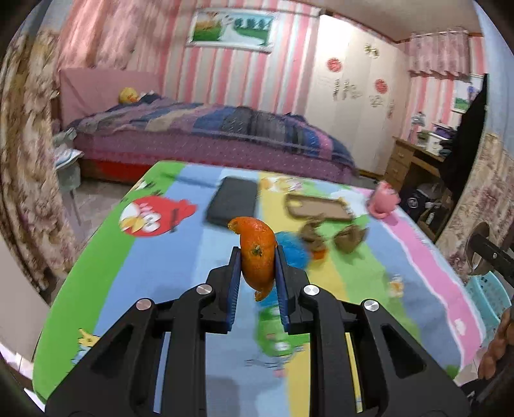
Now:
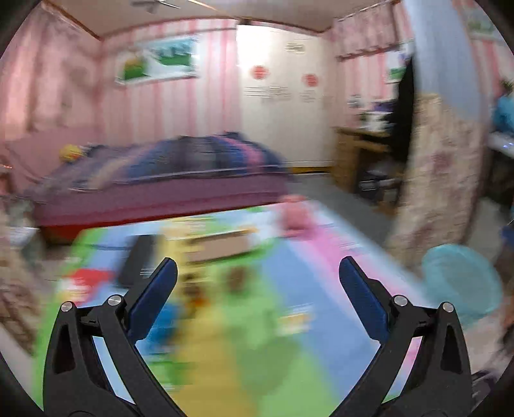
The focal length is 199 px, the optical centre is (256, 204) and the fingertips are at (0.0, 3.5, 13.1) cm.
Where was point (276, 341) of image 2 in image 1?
[389, 300]
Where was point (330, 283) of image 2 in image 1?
[415, 263]
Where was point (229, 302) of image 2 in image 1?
[341, 258]
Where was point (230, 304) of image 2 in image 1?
[343, 261]
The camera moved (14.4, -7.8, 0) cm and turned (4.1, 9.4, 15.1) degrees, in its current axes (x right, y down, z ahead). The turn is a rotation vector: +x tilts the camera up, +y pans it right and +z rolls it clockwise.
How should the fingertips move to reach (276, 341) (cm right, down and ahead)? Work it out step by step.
Match in image 1: (389, 300)
Lens distortion: too large to triangulate
Estimated depth: about 21.5 cm
Right of the camera: about 2.6 cm
Down from the camera: about 18.1 cm
Offset = (right, down, depth) - fingertips = (2.6, 18.1, 21.5) - (0.0, 3.5, 13.1) = (2.6, 14.6, 8.4) cm
If I closed now, would that point be between the fingertips? no
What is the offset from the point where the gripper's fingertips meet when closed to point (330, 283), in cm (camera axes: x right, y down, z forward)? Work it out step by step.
Match in image 1: (415, 263)
Lens distortion: too large to triangulate
Estimated depth: about 31.1 cm
Right of the camera: about 12.9 cm
Down from the camera: about 13.8 cm
Offset = (right, down, depth) - fingertips = (12.9, 13.8, 31.1) - (0.0, 3.5, 13.1) = (12.9, 10.3, 18.0) cm
If I closed now, would that point be between the fingertips? no
